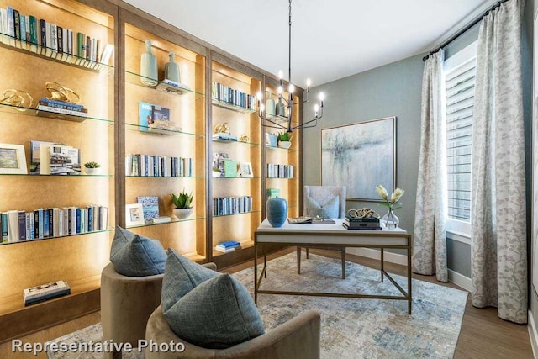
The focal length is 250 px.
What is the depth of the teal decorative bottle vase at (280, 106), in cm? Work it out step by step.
Edge pixels: (280, 97), (280, 116)
True size ≈ 30.1 cm
Size in pixels = 116 - 97 = 19 px
Depth = focal length · true size / size in pixels = 250 · 30.1 / 19 = 396.1 cm
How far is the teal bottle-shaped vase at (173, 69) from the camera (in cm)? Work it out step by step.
Edge pixels: (172, 52), (172, 82)
True size ≈ 33.2 cm
Size in pixels = 82 - 52 = 30 px
Depth = focal length · true size / size in pixels = 250 · 33.2 / 30 = 276.7 cm
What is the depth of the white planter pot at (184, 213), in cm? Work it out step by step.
Edge pixels: (173, 212), (192, 212)
True size ≈ 22.4 cm
Size in pixels = 192 - 173 = 19 px
Depth = focal length · true size / size in pixels = 250 · 22.4 / 19 = 294.7 cm
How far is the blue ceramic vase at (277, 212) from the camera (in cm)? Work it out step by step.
Edge pixels: (276, 196), (276, 227)
True size ≈ 28.5 cm
Size in pixels = 227 - 196 = 31 px
Depth = focal length · true size / size in pixels = 250 · 28.5 / 31 = 229.8 cm
